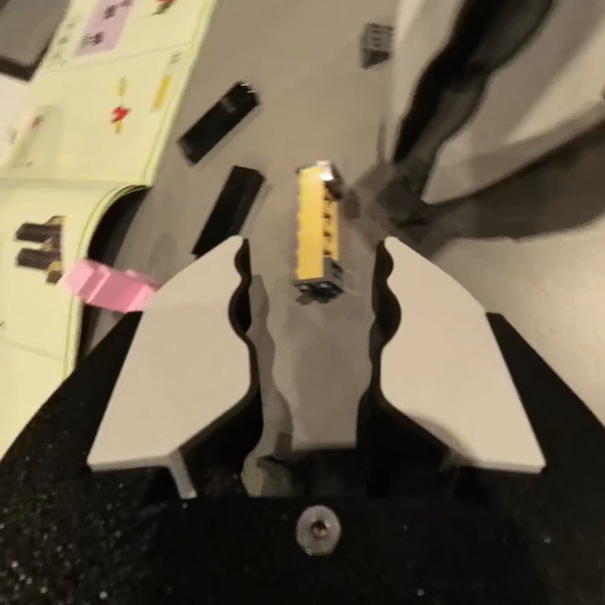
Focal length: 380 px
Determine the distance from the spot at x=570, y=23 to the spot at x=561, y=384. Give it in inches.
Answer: 3.1 inches
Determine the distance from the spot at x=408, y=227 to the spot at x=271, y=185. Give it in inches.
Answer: 2.8 inches
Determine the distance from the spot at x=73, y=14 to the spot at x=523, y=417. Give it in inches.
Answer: 17.1 inches
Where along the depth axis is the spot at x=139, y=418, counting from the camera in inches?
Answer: 2.8 inches
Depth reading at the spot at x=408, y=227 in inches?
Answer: 5.7 inches
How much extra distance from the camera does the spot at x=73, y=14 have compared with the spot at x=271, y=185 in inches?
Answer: 5.2 inches
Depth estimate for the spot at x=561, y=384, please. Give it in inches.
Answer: 3.0 inches
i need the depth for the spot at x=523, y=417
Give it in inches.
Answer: 2.7 inches
